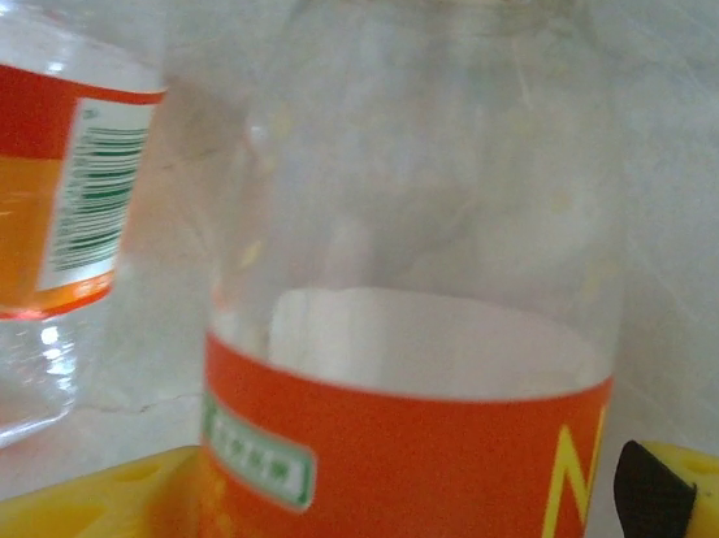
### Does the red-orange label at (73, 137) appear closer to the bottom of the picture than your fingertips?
no

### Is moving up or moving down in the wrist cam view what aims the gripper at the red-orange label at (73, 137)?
up

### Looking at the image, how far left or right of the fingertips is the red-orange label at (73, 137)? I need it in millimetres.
50 millimeters to the left

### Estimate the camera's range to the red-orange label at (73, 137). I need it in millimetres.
73 millimeters

